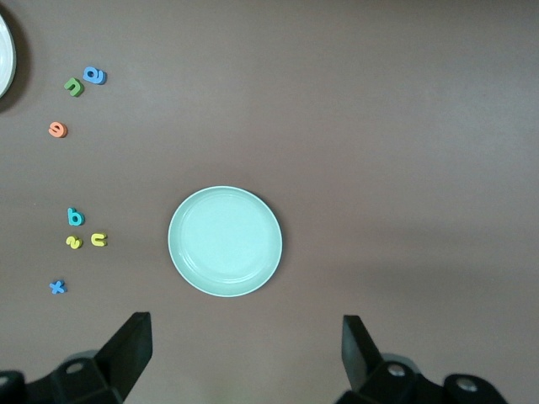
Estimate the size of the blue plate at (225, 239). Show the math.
Actual size ≈ 19.8 cm
Edge pixels: (168, 241), (281, 241)
Apparent size = 281 - 168 = 113 px
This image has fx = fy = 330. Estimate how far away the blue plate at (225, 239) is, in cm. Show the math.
Depth = focal length * actual size / apparent size = 330 * 19.8 / 113 = 57.8 cm
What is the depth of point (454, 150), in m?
0.54
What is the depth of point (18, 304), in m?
0.64
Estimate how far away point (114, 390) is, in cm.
11.4
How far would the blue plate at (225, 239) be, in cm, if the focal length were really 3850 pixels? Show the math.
Depth = focal length * actual size / apparent size = 3850 * 19.8 / 113 = 674.6 cm
